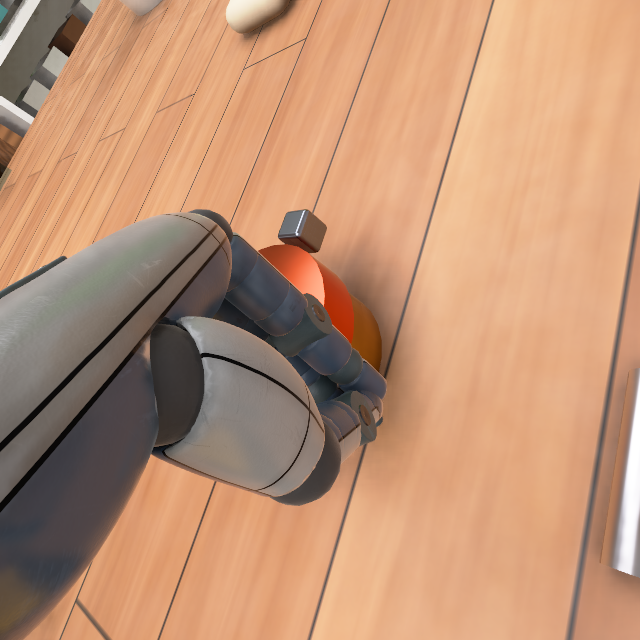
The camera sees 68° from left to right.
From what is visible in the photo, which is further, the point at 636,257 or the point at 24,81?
the point at 24,81

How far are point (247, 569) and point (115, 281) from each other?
24.6 cm

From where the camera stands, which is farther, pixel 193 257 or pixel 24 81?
pixel 24 81

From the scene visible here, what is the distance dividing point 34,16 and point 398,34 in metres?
2.628

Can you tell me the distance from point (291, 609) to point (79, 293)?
233mm

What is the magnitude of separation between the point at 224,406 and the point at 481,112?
0.292 meters

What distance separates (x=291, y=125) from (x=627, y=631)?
0.433m

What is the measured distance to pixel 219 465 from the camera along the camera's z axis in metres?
0.090

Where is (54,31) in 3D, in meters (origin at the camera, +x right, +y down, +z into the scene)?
(-1.302, -1.414, 2.314)

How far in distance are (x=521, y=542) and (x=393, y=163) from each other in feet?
0.823

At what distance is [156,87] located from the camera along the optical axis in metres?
0.789

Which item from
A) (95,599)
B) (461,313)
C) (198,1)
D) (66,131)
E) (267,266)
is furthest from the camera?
(66,131)

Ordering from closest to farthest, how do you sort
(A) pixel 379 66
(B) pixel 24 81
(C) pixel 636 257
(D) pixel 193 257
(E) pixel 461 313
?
1. (D) pixel 193 257
2. (C) pixel 636 257
3. (E) pixel 461 313
4. (A) pixel 379 66
5. (B) pixel 24 81

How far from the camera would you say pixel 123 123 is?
82.8 centimetres

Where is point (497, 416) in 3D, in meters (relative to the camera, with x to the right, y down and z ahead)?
(0.083, 0.045, 0.220)

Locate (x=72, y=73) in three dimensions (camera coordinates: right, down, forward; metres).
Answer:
(-0.733, -0.730, 1.398)

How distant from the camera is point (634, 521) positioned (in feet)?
0.530

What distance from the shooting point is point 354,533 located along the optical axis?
242 mm

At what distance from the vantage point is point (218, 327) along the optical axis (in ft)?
0.293

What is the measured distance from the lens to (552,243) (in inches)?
9.35

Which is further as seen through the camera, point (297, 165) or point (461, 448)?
point (297, 165)

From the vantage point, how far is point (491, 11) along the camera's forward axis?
0.337 meters

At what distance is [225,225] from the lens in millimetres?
133
